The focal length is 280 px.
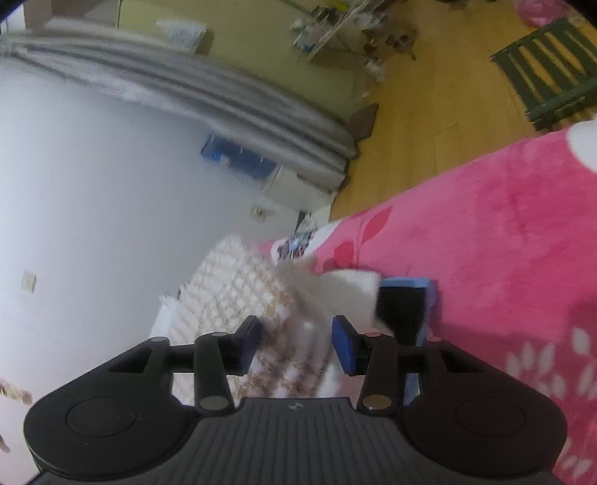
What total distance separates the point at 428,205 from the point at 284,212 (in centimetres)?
124.3

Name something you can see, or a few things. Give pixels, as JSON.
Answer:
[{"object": "green stool", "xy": [552, 68]}, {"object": "knit", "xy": [231, 295]}]

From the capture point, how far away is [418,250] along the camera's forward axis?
276 millimetres

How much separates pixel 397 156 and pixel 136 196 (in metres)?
1.172

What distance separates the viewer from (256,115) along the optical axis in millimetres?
1142

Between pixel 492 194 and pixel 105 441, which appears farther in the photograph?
pixel 492 194

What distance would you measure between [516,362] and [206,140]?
4.785 feet

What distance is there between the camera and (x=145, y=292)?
1103 mm

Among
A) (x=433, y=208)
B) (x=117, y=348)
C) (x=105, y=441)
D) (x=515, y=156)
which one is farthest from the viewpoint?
(x=117, y=348)

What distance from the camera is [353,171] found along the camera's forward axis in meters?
1.332

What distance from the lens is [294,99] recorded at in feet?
3.954

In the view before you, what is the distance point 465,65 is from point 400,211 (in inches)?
42.26

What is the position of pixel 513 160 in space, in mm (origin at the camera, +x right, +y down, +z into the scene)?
(205, -91, 195)

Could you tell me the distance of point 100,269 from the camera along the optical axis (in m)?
1.011

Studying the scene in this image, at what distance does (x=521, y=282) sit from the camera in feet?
0.554

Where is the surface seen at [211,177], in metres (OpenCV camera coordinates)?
(-0.425, -0.389, 1.300)

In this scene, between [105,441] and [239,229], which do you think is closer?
[105,441]

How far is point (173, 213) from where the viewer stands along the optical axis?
3.932 feet
